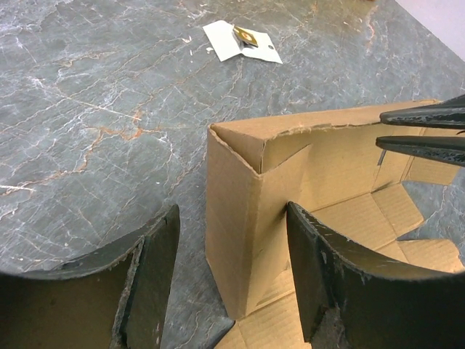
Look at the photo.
Is it the small white card or the box at (278, 160) that's closer to the gripper fingers? Use a full sentence.
Of the small white card and the box at (278, 160), the one the claw is nearest to is the box.
